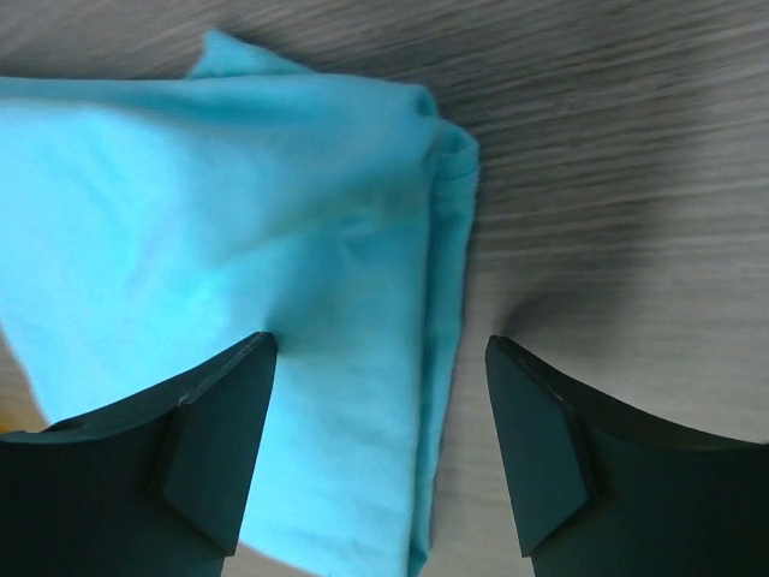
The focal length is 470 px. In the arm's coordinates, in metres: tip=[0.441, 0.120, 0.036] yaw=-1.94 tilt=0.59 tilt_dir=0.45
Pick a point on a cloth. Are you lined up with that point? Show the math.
Cloth: at (257, 192)
Where the gripper would land: (377, 344)
Error right in the picture ~ -0.034 m
Error up in the picture ~ 0.047 m
Picture right, in the arm's axes = (cos(yaw), sin(yaw)) = (cos(-1.94), sin(-1.94)) = (-0.361, -0.933)
Picture up, in the arm's axes = (-sin(yaw), cos(yaw)) = (0.933, -0.361)
Move = error right * picture right + error up * picture up = -0.034 * (-0.361, -0.933) + 0.047 * (0.933, -0.361) = (0.056, 0.015) m
Goal = tip + move = (0.441, 0.120) + (0.056, 0.015) = (0.497, 0.135) m
Distance to move = sqrt(0.056**2 + 0.015**2) = 0.058 m
Lined up (within 0.02 m)? 0.058 >= 0.02, so no
